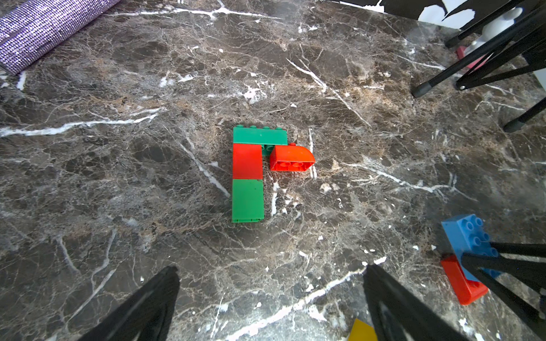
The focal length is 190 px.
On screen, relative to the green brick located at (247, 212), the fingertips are lower.
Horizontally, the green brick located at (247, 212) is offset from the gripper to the left.
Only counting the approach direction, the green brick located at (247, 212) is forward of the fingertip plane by 9 cm.
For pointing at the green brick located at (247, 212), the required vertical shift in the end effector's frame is down.
